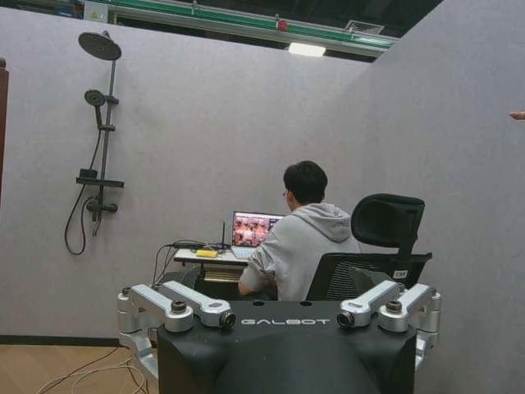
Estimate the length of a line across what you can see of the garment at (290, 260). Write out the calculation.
Actual size ≈ 48.1 cm
Opposite edges: (256, 291), (345, 212)
Size in pixels = sqrt((345 - 256)^2 + (291 - 212)^2) = 119 px
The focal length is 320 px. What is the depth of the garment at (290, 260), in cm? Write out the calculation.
Distance = focal length * actual size / size in pixels = 320 * 48.1 / 119 = 129.3 cm
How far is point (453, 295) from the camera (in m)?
1.373
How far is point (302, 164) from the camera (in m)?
1.387
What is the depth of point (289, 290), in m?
1.170
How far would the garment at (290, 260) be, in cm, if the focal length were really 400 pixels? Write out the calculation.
Distance = focal length * actual size / size in pixels = 400 * 48.1 / 119 = 161.7 cm
